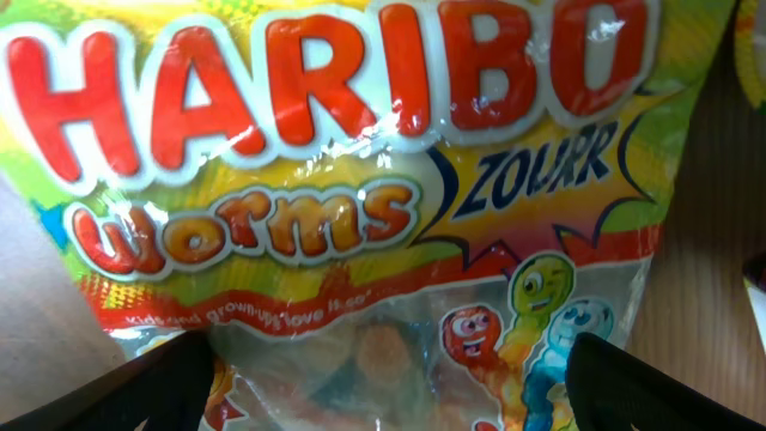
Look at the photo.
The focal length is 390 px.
what sideways move puts the gripper in line with the packet near [352, 181]?
Left 0.2 inches
In camera terms, does the TCP go up or down to point at the packet near [352, 181]?
Up
